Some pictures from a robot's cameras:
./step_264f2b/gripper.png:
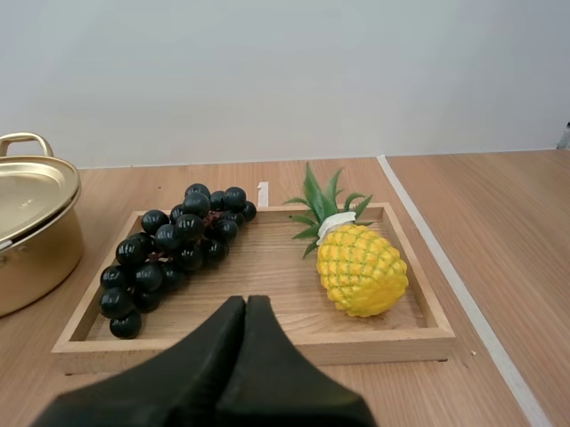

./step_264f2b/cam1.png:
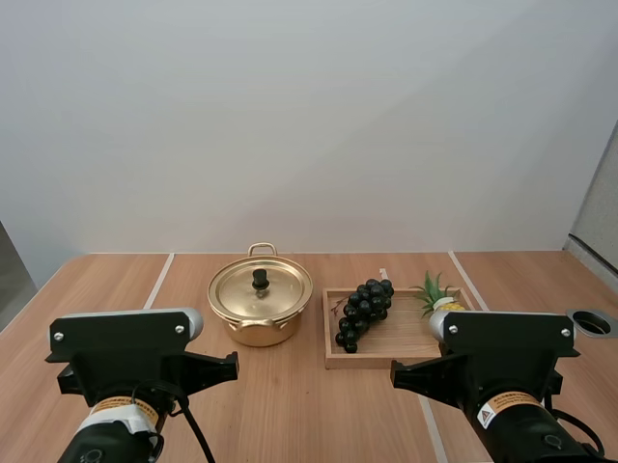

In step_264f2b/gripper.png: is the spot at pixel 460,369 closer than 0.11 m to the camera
nope
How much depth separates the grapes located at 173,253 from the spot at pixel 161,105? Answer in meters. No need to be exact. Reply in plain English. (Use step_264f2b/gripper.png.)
The distance from the camera to the spot at pixel 161,105 exceeds that to the grapes located at 173,253 by 0.18 m.
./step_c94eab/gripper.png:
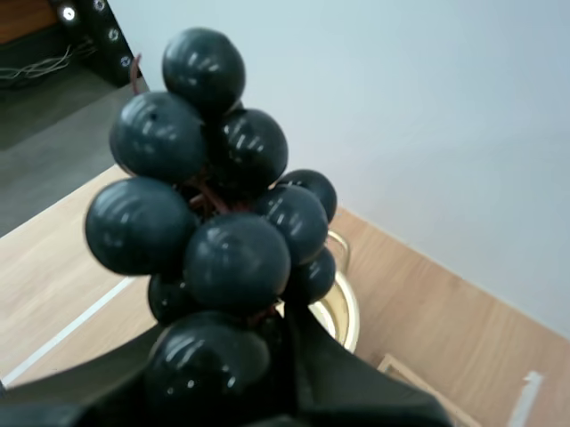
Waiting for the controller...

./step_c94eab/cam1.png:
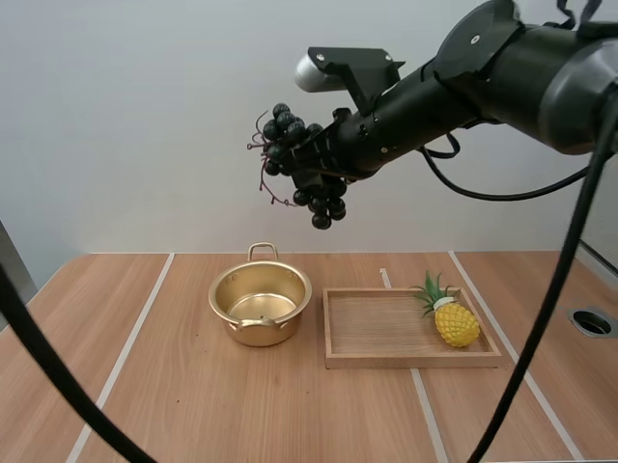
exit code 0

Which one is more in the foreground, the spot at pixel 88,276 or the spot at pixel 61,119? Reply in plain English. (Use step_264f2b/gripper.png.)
Of the spot at pixel 88,276 and the spot at pixel 61,119, the one in front from the camera's view is the spot at pixel 88,276.
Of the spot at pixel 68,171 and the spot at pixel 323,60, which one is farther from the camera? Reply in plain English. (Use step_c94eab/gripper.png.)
Of the spot at pixel 323,60 and the spot at pixel 68,171, the one with the larger depth is the spot at pixel 68,171.
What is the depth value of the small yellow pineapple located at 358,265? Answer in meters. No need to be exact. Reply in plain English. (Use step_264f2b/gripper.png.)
Along the camera's viewing axis, the small yellow pineapple located at 358,265 is 0.23 m out.
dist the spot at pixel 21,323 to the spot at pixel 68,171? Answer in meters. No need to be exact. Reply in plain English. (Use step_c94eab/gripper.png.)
The vector from the spot at pixel 21,323 to the spot at pixel 68,171 has a length of 1.58 m.
